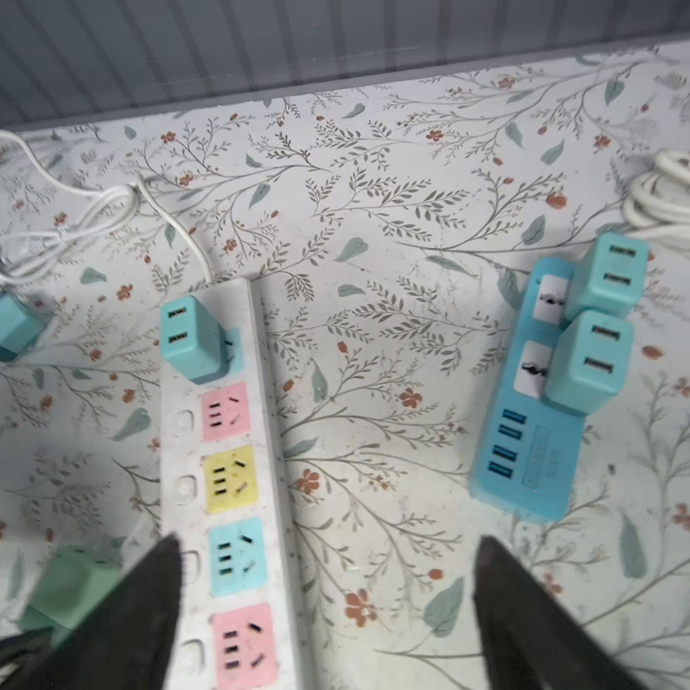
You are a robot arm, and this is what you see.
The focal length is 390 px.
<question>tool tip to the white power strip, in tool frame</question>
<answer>4.6 centimetres to the left, then 14.8 centimetres down, then 5.7 centimetres forward.</answer>
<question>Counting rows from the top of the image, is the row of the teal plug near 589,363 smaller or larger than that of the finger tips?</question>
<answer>Smaller.</answer>
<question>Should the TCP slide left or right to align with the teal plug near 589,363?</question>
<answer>Right.</answer>
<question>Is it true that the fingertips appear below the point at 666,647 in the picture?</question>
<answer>No.</answer>
